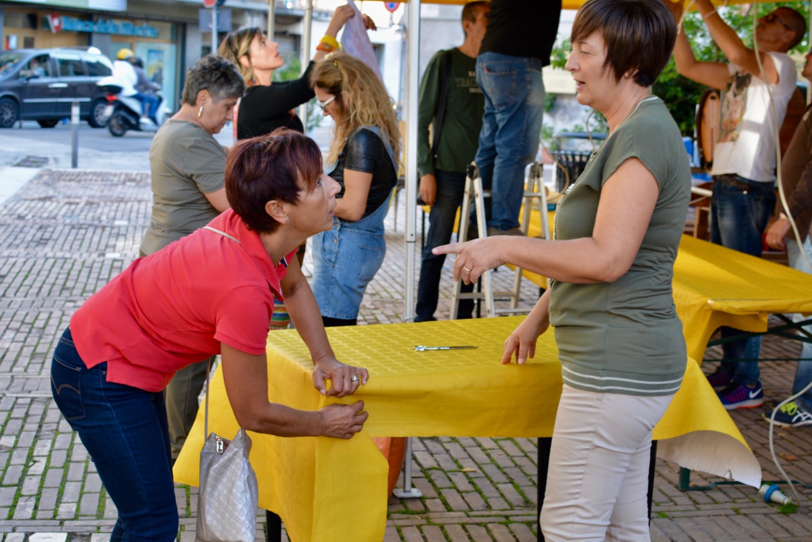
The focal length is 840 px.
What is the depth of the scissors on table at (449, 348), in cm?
264.6
